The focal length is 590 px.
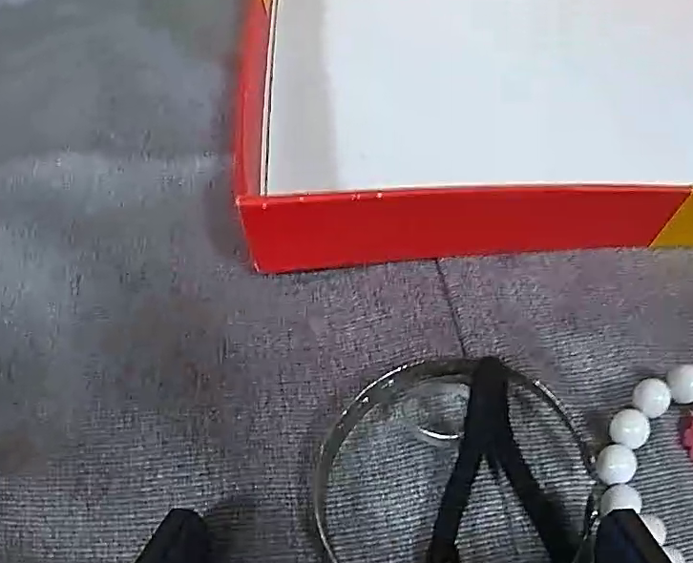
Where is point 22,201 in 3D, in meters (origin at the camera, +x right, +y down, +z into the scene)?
(-0.116, -0.032, 0.187)

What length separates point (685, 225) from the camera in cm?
15.2

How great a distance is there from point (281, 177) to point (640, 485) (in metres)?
0.136

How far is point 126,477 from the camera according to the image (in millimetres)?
127

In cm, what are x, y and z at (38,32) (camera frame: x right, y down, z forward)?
(-17.4, -14.5, 27.7)

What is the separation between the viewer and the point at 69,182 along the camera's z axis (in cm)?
19.1

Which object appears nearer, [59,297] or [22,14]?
[59,297]

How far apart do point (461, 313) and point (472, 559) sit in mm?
65

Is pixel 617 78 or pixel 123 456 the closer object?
pixel 123 456

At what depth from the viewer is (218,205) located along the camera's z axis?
18.2 cm

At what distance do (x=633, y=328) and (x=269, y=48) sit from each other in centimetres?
17.3

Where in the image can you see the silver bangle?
[342, 470]

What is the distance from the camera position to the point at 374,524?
120 mm

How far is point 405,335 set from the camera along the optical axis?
14.9cm

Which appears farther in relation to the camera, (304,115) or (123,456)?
(304,115)

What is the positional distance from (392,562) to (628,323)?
91 mm

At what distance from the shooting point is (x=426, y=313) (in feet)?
0.503

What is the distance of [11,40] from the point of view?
279 millimetres
